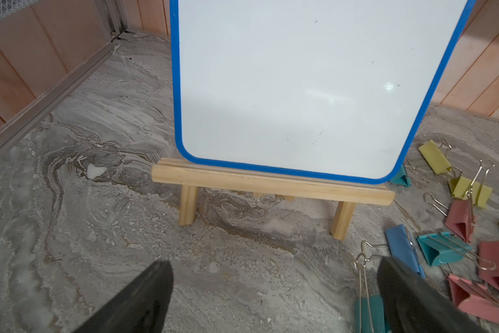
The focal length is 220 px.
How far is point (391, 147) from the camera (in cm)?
20.4
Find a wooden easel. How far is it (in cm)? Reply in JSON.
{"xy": [177, 171], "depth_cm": 18.4}
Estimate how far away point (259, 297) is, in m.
0.213
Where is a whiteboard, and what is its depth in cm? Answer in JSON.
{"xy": [316, 31], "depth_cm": 15.9}
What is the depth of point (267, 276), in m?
0.225
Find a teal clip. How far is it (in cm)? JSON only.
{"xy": [403, 180], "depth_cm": 33.3}
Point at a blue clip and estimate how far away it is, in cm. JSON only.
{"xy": [445, 249], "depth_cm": 26.6}
